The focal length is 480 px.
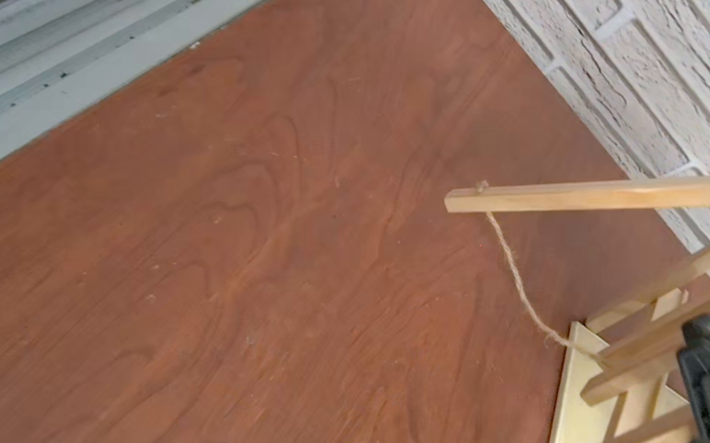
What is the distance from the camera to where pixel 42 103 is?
339mm

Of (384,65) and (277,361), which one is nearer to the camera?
(277,361)

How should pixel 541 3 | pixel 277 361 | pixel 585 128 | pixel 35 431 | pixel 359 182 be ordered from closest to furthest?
pixel 35 431, pixel 277 361, pixel 359 182, pixel 541 3, pixel 585 128

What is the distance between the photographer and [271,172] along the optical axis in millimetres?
347

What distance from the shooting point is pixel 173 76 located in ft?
1.126

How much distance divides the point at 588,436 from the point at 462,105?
290mm

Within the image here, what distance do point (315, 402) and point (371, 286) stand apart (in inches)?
3.05

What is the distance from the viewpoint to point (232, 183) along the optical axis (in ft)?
1.103

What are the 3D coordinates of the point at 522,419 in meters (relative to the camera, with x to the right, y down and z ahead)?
(0.132, 0.145, 0.365)

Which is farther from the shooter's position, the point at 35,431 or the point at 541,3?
the point at 541,3

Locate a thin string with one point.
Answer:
(520, 288)

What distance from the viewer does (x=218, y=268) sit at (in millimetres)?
319

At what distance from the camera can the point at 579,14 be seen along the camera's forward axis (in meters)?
0.438

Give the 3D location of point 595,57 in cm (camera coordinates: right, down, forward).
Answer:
(25.4, -16.3, 45.4)

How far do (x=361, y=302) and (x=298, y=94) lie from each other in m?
0.151

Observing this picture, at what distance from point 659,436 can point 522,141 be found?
0.931 ft

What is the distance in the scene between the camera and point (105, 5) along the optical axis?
14.78 inches

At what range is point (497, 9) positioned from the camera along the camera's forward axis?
0.490 metres
